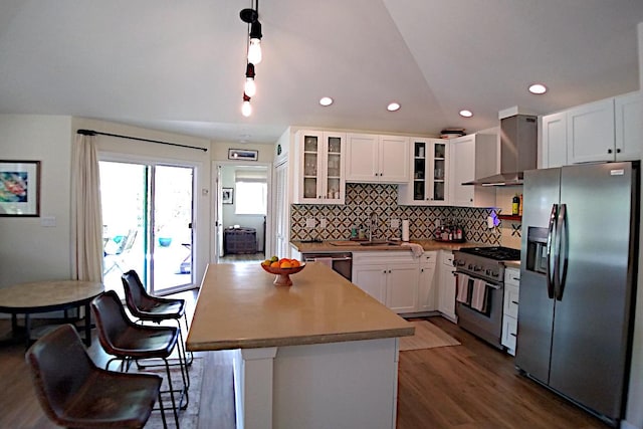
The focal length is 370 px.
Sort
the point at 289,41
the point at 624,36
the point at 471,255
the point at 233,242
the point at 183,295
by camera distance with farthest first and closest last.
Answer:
1. the point at 233,242
2. the point at 183,295
3. the point at 471,255
4. the point at 289,41
5. the point at 624,36

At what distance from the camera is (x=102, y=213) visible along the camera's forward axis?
14.9 ft

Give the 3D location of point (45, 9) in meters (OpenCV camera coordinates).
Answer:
(-2.14, -1.59, 2.84)

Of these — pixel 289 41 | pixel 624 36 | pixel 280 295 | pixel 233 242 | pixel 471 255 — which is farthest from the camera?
pixel 233 242

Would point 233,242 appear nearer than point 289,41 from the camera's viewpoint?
No

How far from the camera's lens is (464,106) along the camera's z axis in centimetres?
423

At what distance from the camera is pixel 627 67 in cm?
286

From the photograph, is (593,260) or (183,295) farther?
(183,295)

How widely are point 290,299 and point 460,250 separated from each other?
2697mm

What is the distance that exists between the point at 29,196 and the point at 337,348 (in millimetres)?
4237

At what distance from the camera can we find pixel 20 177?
4.11m

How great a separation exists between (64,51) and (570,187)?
170 inches

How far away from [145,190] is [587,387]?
5.28 meters

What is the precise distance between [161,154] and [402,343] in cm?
405

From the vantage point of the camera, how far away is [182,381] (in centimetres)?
288

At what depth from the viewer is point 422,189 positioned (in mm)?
4836

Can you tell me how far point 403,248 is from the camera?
4379 mm

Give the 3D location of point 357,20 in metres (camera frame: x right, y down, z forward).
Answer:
(0.30, -1.63, 3.08)

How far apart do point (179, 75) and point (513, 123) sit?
11.4 ft

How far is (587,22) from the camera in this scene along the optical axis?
8.41 ft

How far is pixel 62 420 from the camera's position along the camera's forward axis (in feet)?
4.52

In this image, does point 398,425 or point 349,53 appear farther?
point 349,53

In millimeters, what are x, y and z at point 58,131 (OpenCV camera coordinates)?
(-2982, -947, 4152)
